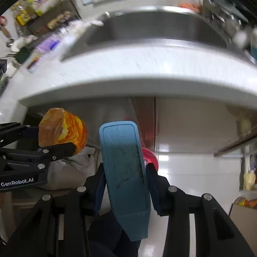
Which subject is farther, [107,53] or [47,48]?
[47,48]

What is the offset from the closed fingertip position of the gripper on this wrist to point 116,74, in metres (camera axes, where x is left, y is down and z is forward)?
(0.017, -0.124, 0.040)

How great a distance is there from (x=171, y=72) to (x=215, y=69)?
0.276ft

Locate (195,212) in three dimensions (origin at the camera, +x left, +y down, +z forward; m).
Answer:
(-0.050, 0.061, 0.062)

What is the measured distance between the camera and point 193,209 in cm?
6.2

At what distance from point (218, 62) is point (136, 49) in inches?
5.79

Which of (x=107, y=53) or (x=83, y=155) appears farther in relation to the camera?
(x=83, y=155)

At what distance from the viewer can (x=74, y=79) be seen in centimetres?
18.7

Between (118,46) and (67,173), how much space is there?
2.230 feet

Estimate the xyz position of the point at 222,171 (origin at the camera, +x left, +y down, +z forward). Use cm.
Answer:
(-76.1, 33.0, 70.0)

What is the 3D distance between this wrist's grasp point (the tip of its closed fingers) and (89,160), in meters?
0.716

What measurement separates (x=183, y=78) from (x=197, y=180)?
85.5 cm

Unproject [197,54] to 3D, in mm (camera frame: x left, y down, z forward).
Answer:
(-119, -130, 155)

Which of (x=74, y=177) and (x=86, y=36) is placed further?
(x=74, y=177)

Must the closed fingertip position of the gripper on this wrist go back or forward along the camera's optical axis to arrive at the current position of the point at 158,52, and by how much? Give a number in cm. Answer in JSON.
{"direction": "forward", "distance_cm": 4.1}

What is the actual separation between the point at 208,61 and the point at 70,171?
30.82 inches

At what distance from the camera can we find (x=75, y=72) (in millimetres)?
194

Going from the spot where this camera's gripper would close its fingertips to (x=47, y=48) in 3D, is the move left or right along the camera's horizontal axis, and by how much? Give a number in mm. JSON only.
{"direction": "left", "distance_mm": 265}

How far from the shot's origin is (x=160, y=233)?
0.627m

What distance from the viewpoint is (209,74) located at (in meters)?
0.139

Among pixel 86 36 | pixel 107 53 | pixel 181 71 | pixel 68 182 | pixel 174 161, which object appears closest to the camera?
pixel 181 71

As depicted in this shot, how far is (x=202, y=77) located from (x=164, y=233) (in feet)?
3.314

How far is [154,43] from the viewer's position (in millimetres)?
177

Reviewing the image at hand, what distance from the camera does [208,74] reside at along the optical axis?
0.139 metres

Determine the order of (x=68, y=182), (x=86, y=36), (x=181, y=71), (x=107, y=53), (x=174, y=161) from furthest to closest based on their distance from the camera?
(x=174, y=161) > (x=68, y=182) > (x=86, y=36) > (x=107, y=53) > (x=181, y=71)

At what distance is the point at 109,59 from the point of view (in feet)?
0.606

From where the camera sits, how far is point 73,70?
7.76 inches
